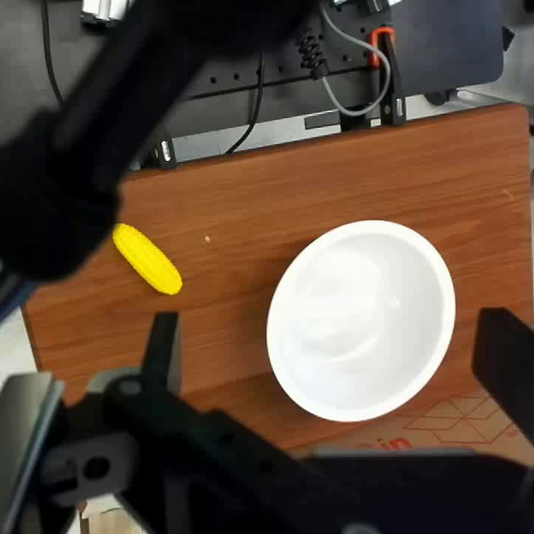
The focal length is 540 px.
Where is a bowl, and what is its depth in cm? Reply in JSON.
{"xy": [354, 326], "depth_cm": 60.7}
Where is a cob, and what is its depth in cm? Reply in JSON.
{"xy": [147, 259], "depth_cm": 53.8}
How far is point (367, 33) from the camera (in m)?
0.590
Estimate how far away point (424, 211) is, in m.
0.622
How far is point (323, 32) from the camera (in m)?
0.574
